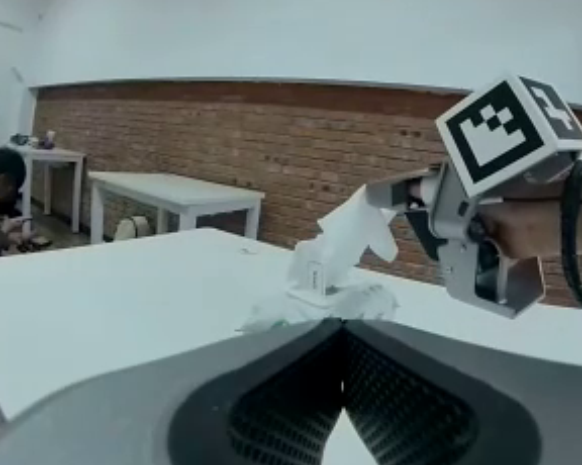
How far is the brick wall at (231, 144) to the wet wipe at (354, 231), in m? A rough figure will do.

About 1.7m

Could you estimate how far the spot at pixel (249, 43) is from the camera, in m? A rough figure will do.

About 1.6m

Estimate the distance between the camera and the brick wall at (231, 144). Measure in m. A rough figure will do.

About 1.8m

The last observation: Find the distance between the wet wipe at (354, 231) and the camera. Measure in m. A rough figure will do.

About 0.3m

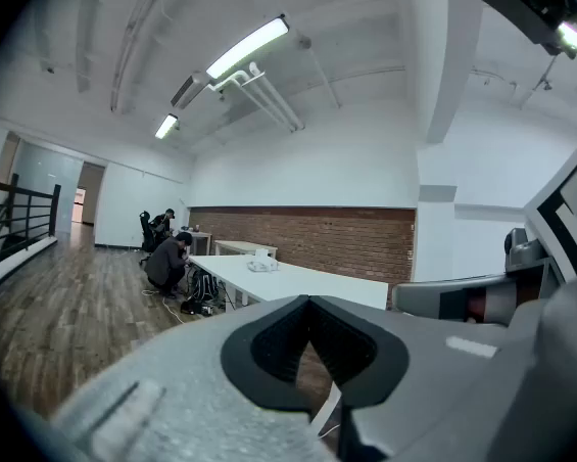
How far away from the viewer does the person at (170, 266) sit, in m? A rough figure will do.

About 1.7m

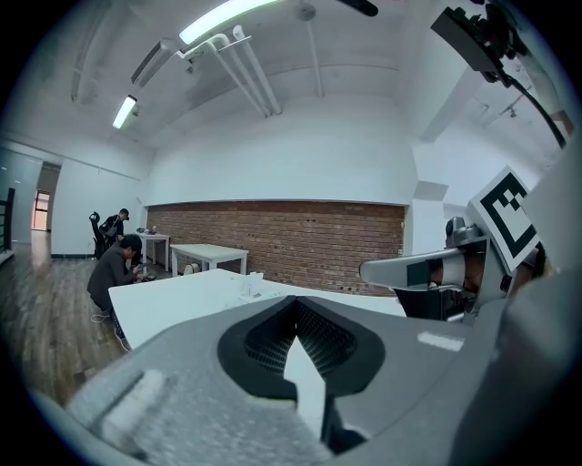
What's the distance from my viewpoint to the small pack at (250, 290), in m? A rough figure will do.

About 0.3m

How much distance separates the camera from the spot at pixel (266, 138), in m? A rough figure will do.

About 1.6m

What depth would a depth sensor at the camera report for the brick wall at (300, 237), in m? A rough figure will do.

About 1.6m

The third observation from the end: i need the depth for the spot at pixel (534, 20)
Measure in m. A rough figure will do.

About 0.9m

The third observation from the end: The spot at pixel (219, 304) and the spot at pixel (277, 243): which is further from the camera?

The spot at pixel (277, 243)

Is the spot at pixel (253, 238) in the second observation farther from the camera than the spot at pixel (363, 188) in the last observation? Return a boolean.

True

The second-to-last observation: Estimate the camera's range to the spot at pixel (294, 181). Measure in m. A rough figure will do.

About 2.2m

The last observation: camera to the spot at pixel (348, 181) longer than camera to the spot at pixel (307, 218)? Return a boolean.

False

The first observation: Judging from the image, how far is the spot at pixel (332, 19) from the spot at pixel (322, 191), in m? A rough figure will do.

About 0.9m

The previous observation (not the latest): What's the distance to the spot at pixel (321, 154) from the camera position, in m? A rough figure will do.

About 2.0m

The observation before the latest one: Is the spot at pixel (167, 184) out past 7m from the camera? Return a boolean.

False

